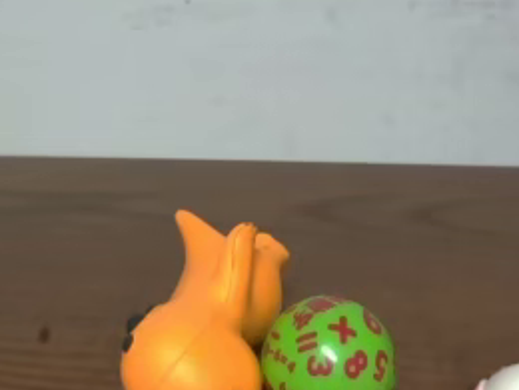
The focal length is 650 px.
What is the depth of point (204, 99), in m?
0.618
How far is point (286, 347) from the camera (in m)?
0.305
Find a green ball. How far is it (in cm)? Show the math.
Position in the image: (326, 349)
Edges: (262, 366), (394, 366)
Size in pixels = 394 - 262 = 132 px
Real size: about 6.2 cm
Distance from the camera = focal length * real size / size in pixels = 650 * 6.2 / 132 = 30.5 cm
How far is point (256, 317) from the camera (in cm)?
35.0
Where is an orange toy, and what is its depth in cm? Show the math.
Position in the image: (188, 365)
Edges: (140, 318), (255, 344)
Size in pixels = sqrt((255 - 140)^2 + (344 - 318)^2) = 118 px
Real size: about 5.8 cm
Distance from the camera = focal length * real size / size in pixels = 650 * 5.8 / 118 = 31.9 cm
